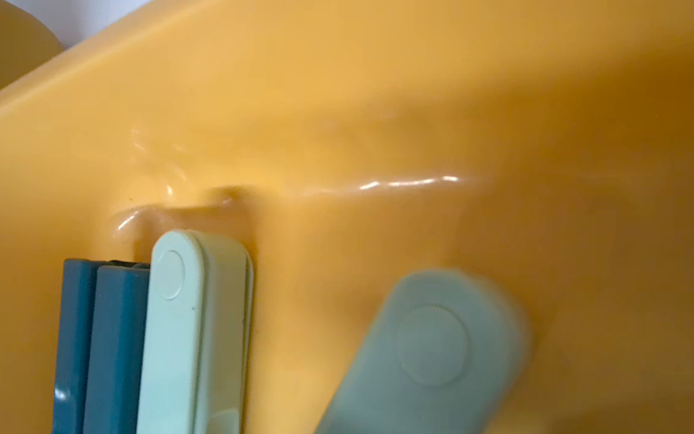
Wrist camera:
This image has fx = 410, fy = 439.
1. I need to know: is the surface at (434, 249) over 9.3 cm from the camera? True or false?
true
